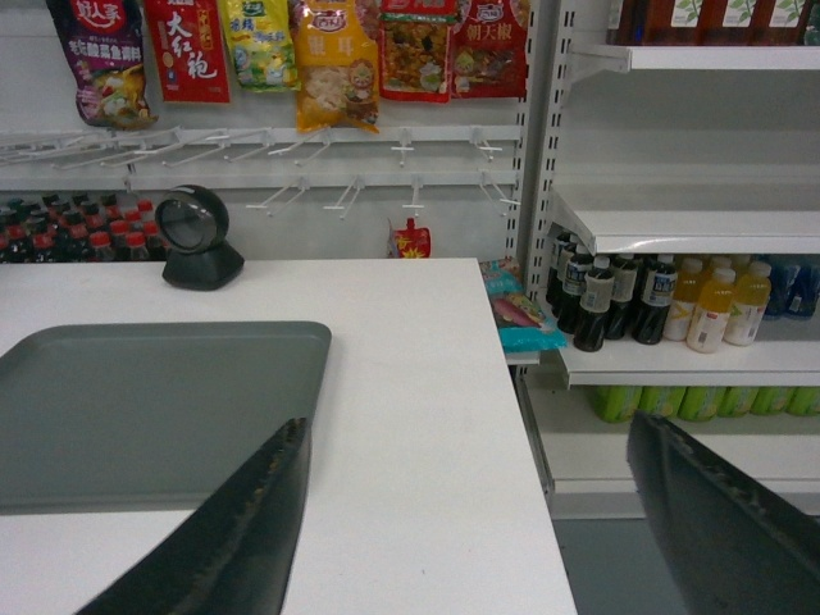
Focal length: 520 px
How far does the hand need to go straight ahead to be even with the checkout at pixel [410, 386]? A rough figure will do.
34 centimetres from the fingertips.
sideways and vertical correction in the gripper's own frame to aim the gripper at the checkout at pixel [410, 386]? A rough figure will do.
It's 2 centimetres to the left and 25 centimetres down in the gripper's frame.
